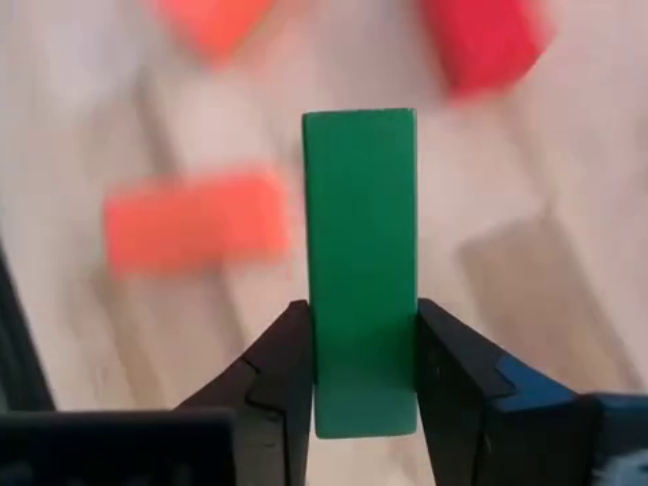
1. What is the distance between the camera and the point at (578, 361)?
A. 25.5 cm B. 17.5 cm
B. 17.5 cm
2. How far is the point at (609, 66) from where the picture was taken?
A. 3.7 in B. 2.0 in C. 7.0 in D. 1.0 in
C. 7.0 in
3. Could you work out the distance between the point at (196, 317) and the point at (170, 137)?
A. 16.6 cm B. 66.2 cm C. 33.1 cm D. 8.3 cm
D. 8.3 cm
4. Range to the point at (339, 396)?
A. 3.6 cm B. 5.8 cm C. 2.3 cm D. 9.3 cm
D. 9.3 cm
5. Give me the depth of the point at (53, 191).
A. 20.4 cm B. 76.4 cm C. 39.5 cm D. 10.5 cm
A. 20.4 cm
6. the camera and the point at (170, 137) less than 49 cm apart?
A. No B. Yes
B. Yes
